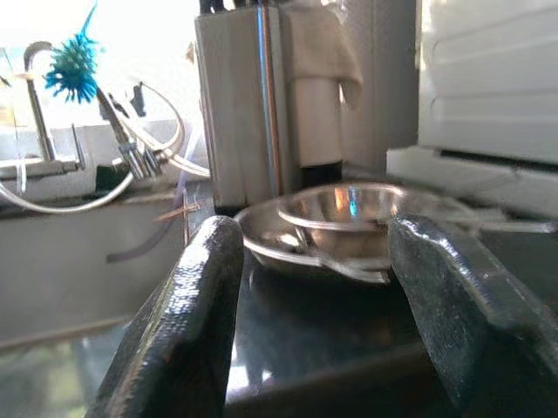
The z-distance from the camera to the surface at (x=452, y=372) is 69 mm.
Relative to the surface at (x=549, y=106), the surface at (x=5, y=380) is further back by 125 mm.
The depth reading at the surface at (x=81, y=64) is 434 mm.
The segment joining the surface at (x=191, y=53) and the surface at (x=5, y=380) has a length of 561 mm.
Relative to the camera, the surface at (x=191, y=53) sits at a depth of 522 mm.
